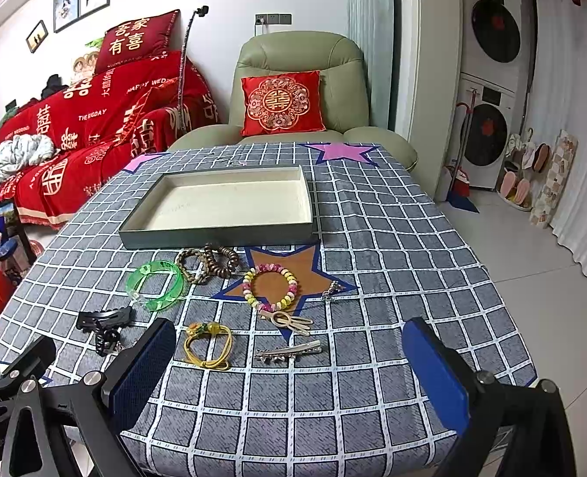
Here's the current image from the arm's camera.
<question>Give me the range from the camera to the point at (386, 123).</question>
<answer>1.39 m</answer>
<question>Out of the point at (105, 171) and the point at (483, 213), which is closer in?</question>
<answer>the point at (105, 171)</answer>
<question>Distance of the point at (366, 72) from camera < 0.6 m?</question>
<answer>no</answer>
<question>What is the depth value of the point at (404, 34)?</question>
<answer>1.04 m</answer>
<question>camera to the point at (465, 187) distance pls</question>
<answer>1.47 m</answer>
